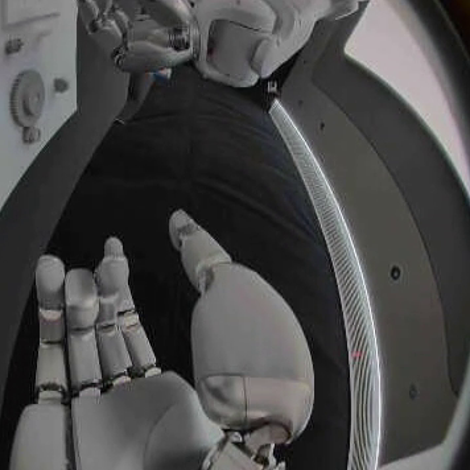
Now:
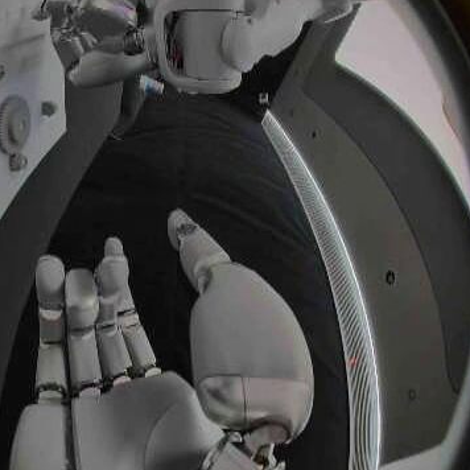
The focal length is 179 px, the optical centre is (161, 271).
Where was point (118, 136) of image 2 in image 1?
[124, 120]
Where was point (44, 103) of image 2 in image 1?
[57, 80]
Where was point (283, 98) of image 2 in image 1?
[292, 87]
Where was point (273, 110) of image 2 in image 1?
[282, 99]
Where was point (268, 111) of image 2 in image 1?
[276, 100]
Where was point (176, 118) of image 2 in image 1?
[182, 103]
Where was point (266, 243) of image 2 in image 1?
[271, 230]
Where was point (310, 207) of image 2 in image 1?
[317, 198]
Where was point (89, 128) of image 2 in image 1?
[98, 109]
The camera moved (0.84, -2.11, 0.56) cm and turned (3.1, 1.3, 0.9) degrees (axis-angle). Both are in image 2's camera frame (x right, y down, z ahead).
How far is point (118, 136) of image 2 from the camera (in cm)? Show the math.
In image 1: (124, 120)
Lens distortion: too large to triangulate
Estimated depth ≈ 101.3 cm
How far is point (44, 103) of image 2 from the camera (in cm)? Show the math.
In image 1: (57, 80)
Lens distortion: too large to triangulate
Estimated depth ≈ 19.4 cm
